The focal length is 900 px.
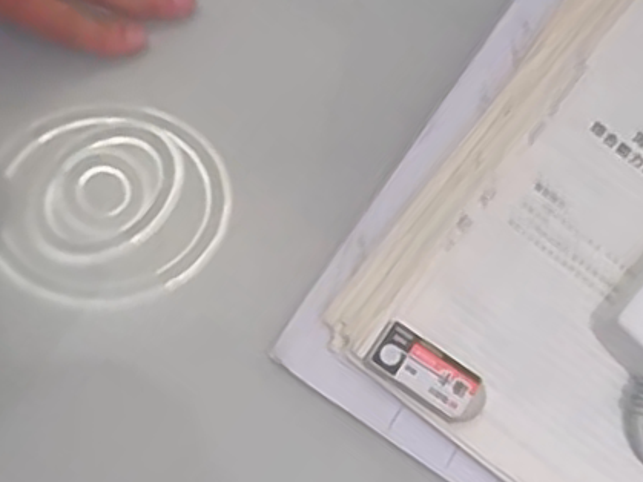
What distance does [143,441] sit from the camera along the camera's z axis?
0.96 metres

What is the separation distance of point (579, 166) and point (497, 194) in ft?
0.15

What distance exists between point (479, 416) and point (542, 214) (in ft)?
0.36

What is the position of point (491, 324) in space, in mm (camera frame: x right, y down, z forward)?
(83, 43, 454)

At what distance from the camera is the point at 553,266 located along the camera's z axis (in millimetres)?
466

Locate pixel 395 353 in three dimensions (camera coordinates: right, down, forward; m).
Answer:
(0.034, 0.054, 0.429)

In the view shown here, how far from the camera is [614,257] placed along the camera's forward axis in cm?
47.1

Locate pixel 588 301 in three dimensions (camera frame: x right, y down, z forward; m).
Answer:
(0.132, 0.032, 0.463)

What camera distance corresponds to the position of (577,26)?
1.662ft

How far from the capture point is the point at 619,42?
501 mm

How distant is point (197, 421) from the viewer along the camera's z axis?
0.97 m

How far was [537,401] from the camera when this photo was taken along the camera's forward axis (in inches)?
17.53

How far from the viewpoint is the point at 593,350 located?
17.88 inches

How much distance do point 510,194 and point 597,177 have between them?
4.8 cm

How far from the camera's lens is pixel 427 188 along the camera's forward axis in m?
0.48
